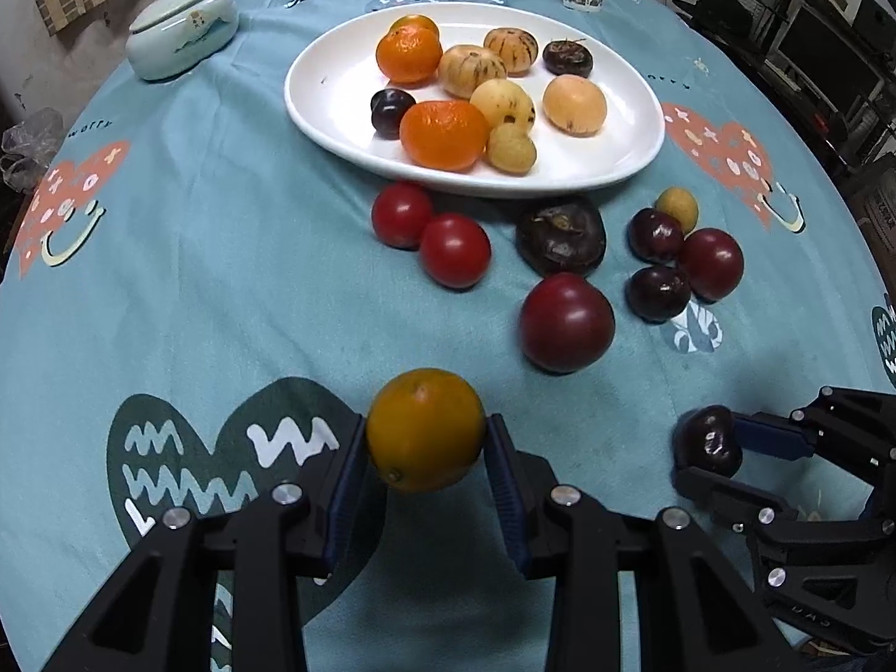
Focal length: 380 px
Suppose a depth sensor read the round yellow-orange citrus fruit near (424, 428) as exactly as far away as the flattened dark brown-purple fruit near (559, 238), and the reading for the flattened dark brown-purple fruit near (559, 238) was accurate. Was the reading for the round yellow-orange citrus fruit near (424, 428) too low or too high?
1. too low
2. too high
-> 2
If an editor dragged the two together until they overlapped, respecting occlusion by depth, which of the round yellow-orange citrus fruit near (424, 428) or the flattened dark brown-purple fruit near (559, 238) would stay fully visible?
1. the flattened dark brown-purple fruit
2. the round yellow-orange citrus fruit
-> 2
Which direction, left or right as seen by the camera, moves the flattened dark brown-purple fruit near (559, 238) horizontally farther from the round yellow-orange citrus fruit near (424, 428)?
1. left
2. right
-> 2
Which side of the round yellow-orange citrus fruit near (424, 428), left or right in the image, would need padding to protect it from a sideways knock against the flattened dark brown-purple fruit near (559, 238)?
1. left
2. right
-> 2
